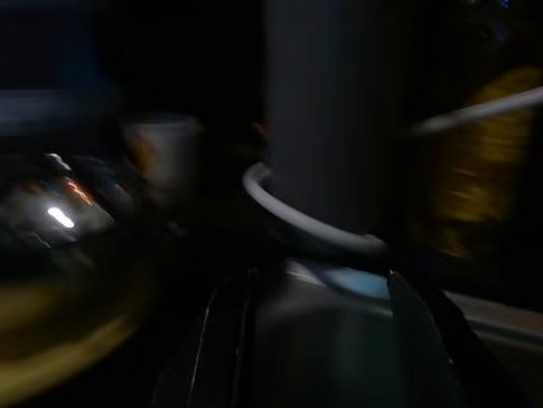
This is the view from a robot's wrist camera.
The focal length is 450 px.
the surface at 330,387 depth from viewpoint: 356 mm
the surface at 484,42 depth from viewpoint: 327 mm
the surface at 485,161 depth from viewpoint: 351 mm
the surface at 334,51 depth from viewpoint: 323 mm
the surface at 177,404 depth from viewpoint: 66 mm
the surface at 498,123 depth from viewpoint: 333 mm
